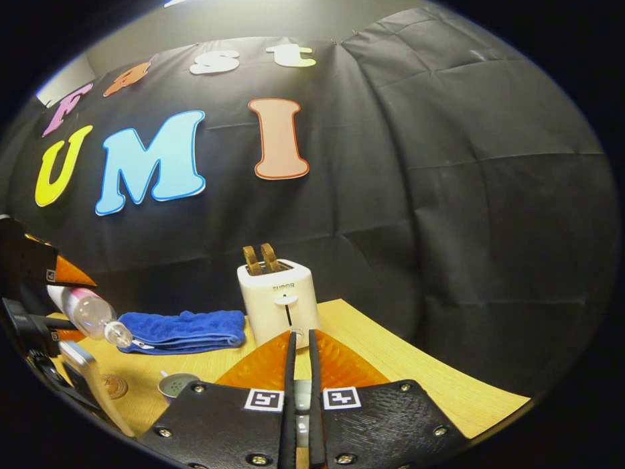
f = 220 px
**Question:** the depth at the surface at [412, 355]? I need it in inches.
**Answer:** 10 inches.

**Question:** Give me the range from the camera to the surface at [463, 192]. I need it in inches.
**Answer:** 16 inches.

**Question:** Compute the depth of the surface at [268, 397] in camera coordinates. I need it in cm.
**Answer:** 6 centimeters.

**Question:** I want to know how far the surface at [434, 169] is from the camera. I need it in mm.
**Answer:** 454 millimeters.

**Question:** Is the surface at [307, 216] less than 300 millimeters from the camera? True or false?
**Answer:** False.

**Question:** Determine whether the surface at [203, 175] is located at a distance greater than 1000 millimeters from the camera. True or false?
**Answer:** False.

